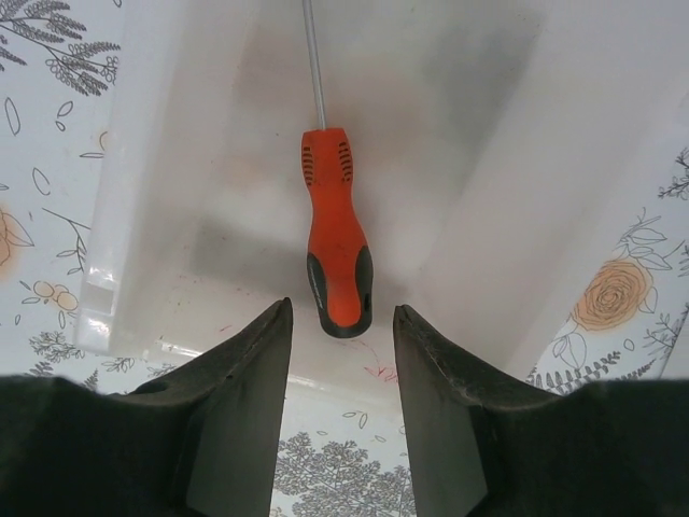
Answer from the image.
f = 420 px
the point at column 139, row 290 distance to camera - 19 cm.
the point at column 511, row 211 z-depth - 18 cm.
depth at the point at column 586, row 222 - 19 cm.
distance between the point at column 193, row 449 and the point at column 511, row 211 - 16 cm.
dist the point at column 586, row 222 to the point at column 495, row 246 - 4 cm.
the point at column 193, row 449 observed depth - 6 cm.
the point at column 108, row 180 z-depth - 17 cm.
